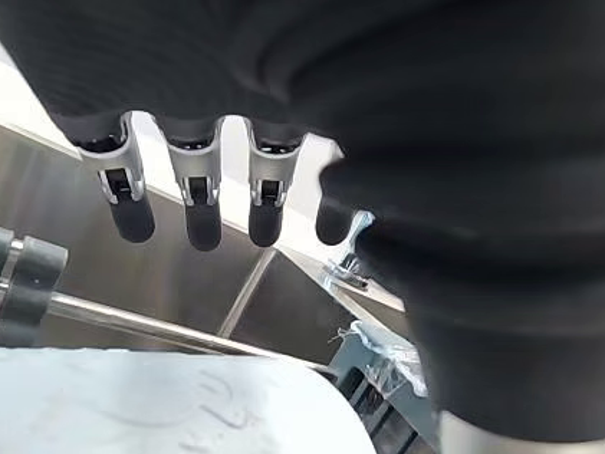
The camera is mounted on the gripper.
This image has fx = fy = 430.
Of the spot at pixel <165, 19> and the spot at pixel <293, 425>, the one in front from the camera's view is the spot at pixel <165, 19>.
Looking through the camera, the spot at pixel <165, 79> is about 8.2 centimetres away.
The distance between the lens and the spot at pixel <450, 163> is 5.5 centimetres.
